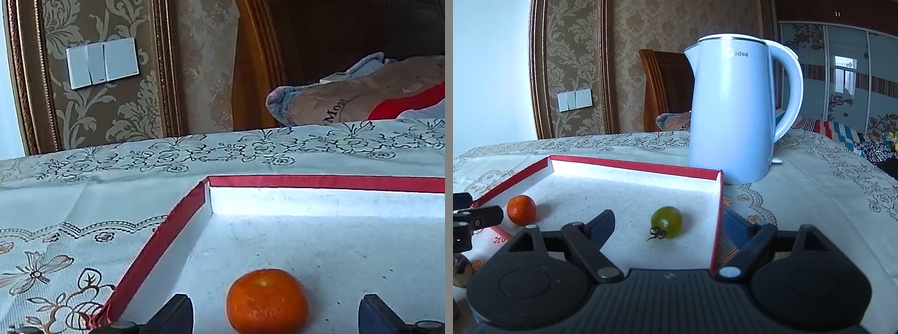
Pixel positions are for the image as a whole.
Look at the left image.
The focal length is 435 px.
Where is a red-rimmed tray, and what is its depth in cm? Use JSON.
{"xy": [275, 181], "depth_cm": 35.7}
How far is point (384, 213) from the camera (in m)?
0.351
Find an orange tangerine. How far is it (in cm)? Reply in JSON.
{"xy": [267, 305], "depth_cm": 21.9}
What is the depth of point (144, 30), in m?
0.936
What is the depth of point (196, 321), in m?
0.247
